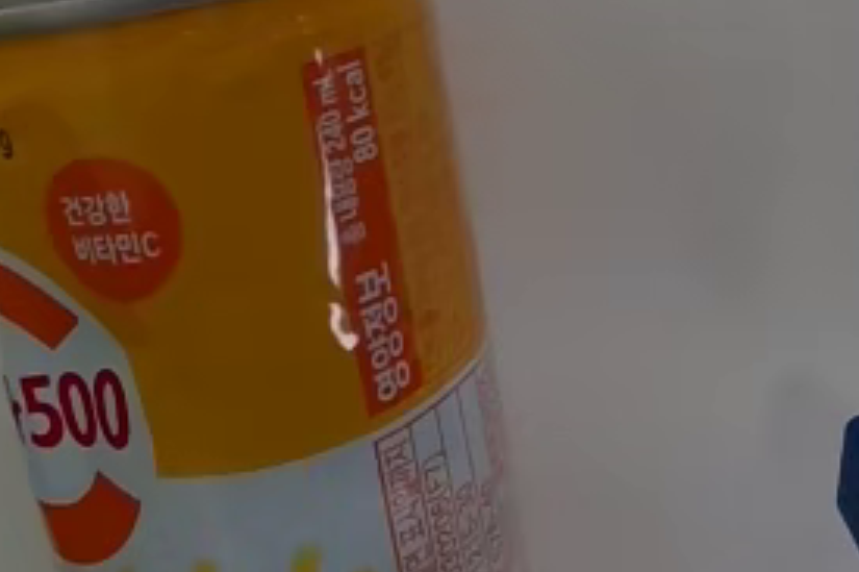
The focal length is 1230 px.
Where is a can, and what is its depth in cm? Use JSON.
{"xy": [267, 517], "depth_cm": 11.7}
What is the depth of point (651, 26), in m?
0.149
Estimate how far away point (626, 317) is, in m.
0.159
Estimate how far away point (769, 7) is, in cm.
14.6
